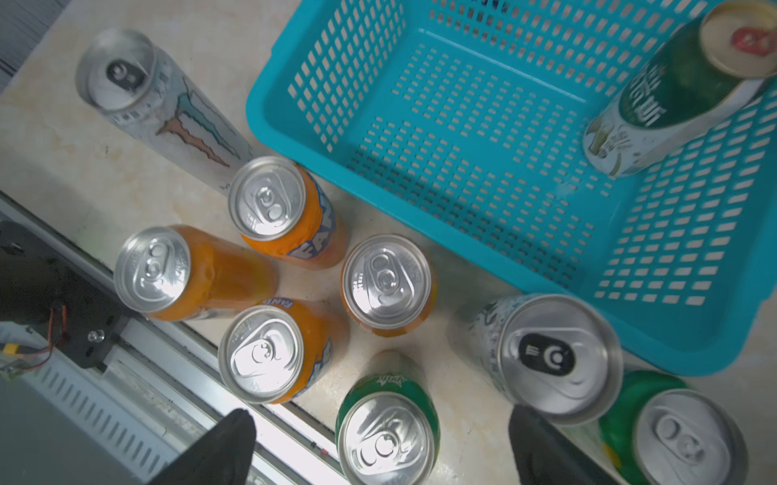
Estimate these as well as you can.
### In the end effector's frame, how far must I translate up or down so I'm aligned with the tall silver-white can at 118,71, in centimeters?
For the arm to point straight at the tall silver-white can at 118,71, its up/down shift in the end effector's frame is 10.9cm up.

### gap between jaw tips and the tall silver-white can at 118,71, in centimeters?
The distance from the fingertips to the tall silver-white can at 118,71 is 24.1cm.

